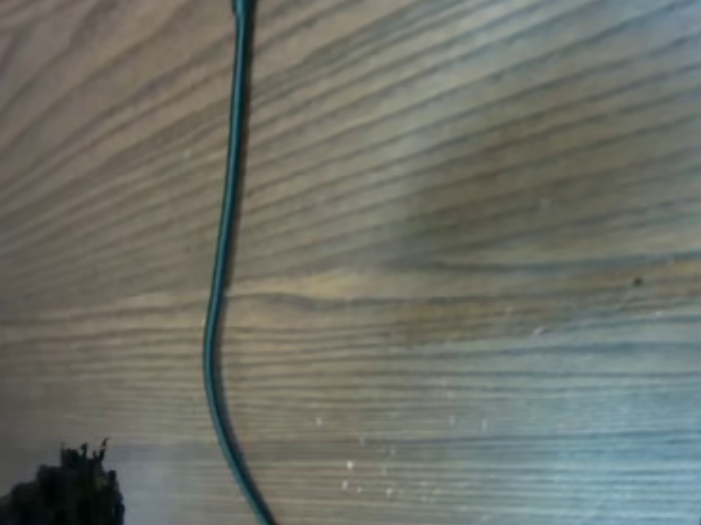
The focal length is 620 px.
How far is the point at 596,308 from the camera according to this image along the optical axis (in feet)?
0.654

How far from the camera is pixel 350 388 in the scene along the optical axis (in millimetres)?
250

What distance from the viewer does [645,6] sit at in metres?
0.170

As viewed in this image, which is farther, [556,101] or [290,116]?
[290,116]

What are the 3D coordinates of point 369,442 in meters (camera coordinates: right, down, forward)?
(0.009, 0.075, 0.254)

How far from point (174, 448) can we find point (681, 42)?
0.270 m

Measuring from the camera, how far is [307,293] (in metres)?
0.247

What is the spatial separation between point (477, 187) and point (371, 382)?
90 mm

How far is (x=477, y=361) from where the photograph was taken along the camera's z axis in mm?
223

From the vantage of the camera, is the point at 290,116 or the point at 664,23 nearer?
the point at 664,23

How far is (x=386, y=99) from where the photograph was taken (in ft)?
0.695

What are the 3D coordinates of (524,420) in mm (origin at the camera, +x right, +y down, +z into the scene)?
(65, 59, 221)

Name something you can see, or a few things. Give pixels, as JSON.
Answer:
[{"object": "cable", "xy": [222, 257]}]

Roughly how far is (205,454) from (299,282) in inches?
4.16

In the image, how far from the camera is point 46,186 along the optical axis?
0.289 meters

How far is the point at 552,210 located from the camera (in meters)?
0.197

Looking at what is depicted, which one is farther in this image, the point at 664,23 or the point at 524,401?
the point at 524,401

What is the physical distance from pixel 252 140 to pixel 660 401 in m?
0.175
